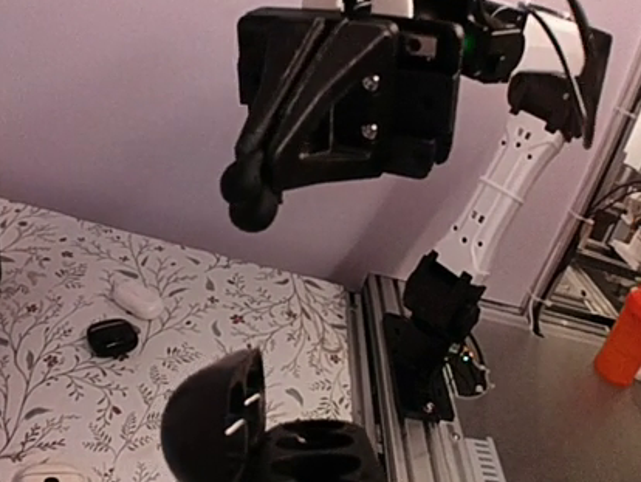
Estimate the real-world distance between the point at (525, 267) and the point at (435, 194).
It comes to 20.9 cm.
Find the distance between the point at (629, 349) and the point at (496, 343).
Looks like 21.9 cm.
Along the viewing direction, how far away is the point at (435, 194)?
I'd say 77.6 cm.
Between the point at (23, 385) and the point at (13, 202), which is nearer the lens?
Pretty sure it's the point at (23, 385).
